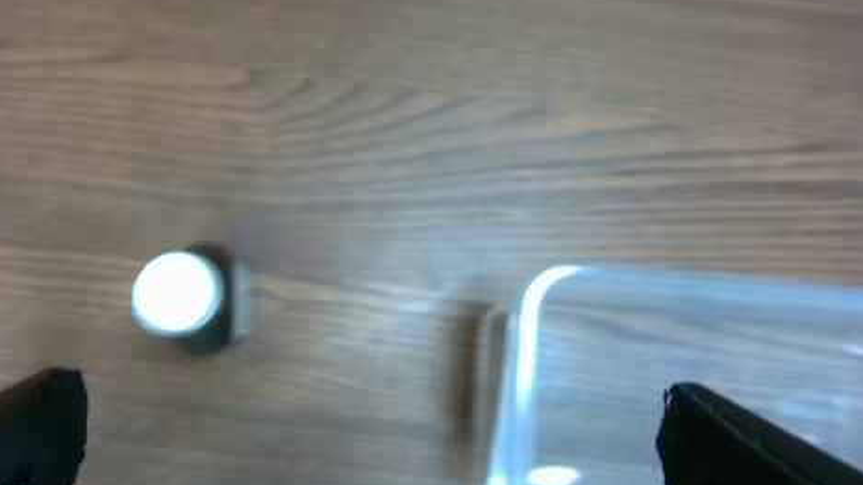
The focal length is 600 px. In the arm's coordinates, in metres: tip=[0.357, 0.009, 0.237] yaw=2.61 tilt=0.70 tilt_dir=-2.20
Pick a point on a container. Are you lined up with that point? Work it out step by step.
Container: pixel (832, 356)
Where the gripper would land, going straight down: (334, 355)
Offset right in the picture ≈ 0.291 m
Offset up in the picture ≈ 0.000 m
Picture right, in the arm's axes = (cos(yaw), sin(yaw)) = (cos(2.61), sin(2.61)) = (-0.862, 0.507)
Picture up, in the arm's axes = (-sin(yaw), cos(yaw)) = (-0.507, -0.862)
Move = offset right × picture right + offset up × picture up = 0.291 × (-0.862, 0.507) + 0.000 × (-0.507, -0.862) = (-0.251, 0.148) m
Target = tip + move = (0.357, 0.009) + (-0.251, 0.148) = (0.106, 0.157) m
Distance to move = √((-0.251)² + 0.148²) = 0.291 m
Lined up (within 0.02 m)? 0.291 ≥ 0.02, so no
